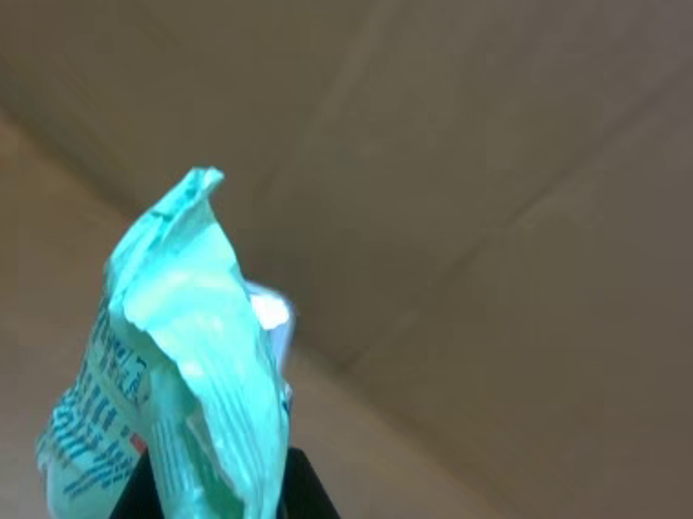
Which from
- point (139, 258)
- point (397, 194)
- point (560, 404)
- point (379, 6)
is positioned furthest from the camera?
point (560, 404)

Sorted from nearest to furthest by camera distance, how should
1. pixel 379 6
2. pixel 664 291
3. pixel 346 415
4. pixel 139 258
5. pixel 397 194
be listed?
pixel 139 258
pixel 379 6
pixel 664 291
pixel 397 194
pixel 346 415

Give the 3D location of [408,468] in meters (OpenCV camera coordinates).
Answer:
(0.050, 0.177, 0.515)

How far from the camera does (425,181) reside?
15.69 inches

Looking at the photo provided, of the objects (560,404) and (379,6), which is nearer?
(379,6)

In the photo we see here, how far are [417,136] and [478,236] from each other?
78 millimetres

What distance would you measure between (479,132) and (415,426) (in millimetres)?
285

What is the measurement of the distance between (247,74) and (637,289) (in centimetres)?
28.1

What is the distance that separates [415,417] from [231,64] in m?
0.337

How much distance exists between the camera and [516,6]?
315 mm

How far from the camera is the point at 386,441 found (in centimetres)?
52.0

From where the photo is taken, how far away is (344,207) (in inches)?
17.37

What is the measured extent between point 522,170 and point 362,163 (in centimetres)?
10.2

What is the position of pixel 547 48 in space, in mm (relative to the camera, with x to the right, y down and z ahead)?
(100, -107, 321)

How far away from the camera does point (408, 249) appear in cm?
43.5

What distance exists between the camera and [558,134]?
0.344 metres

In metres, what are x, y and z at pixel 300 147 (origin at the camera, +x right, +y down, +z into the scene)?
(-0.034, -0.080, 0.425)

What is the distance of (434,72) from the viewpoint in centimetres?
35.2

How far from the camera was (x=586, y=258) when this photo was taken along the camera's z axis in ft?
1.249

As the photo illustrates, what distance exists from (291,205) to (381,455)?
0.737 feet

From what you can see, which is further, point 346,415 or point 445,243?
point 346,415

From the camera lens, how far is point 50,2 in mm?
453

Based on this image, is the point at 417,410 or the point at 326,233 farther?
the point at 417,410
